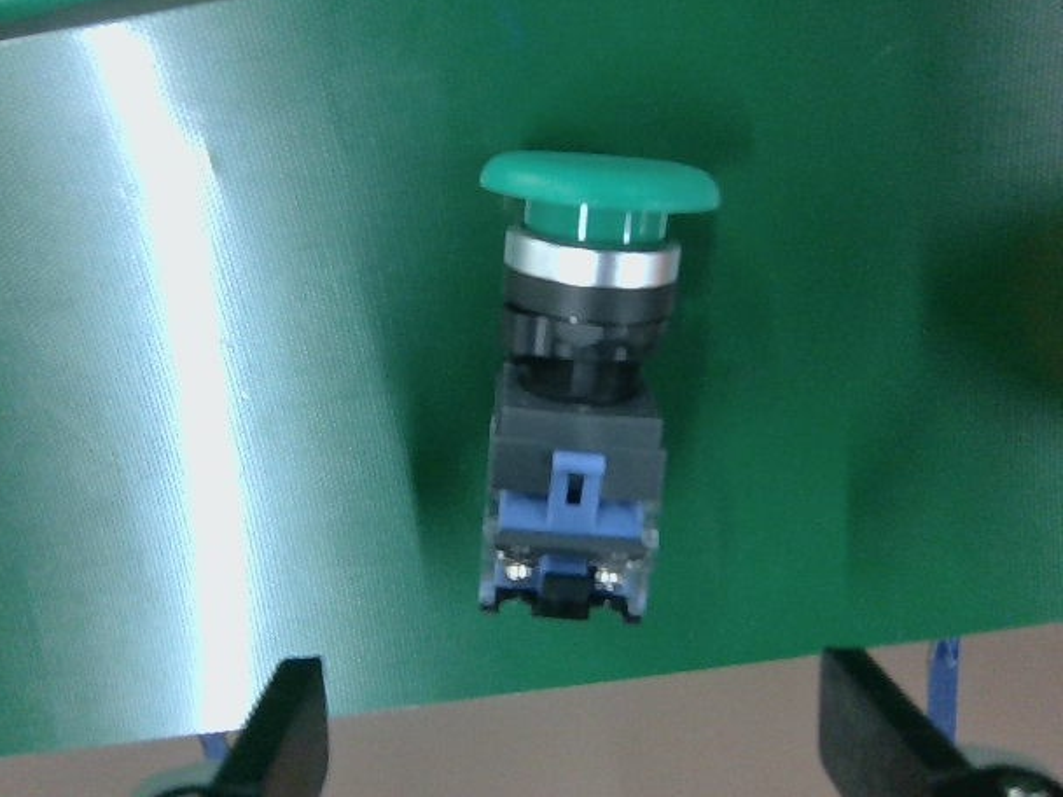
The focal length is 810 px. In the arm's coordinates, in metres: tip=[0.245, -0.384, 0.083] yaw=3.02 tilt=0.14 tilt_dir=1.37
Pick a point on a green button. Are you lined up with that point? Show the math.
Green button: pixel (586, 198)
Spot straight below the gripper: (561, 616)
Offset right in the picture ≈ 0.004 m
Offset up in the picture ≈ 0.091 m
Picture right, in the arm's axes = (cos(yaw), sin(yaw)) = (cos(3.02), sin(3.02)) = (-0.993, 0.121)
Picture up, in the arm's axes = (-sin(yaw), cos(yaw)) = (-0.121, -0.993)
Move = offset right × picture right + offset up × picture up = 0.004 × (-0.993, 0.121) + 0.091 × (-0.121, -0.993) = (-0.015, -0.090) m
New position = tip + move = (0.245, -0.384) + (-0.015, -0.090) = (0.230, -0.474) m
Distance to move = √((-0.015)² + (-0.090)²) = 0.091 m
Lined up (within 0.02 m)? 0.091 ≥ 0.02, so no
